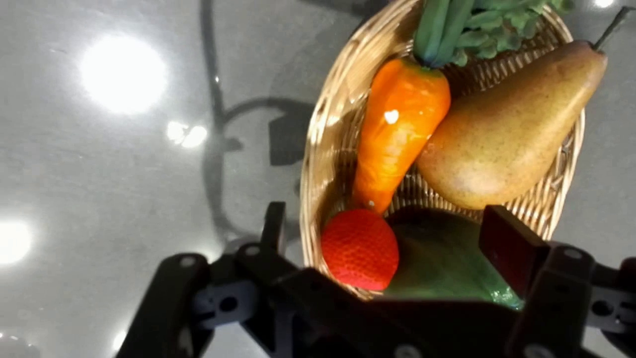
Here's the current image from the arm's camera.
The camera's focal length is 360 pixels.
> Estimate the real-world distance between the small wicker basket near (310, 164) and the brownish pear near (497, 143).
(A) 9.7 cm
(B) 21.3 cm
A
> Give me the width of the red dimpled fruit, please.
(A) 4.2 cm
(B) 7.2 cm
A
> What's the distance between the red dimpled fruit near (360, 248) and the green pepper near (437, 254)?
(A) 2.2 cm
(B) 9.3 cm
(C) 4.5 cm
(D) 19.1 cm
C
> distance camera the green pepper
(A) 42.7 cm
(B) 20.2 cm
B
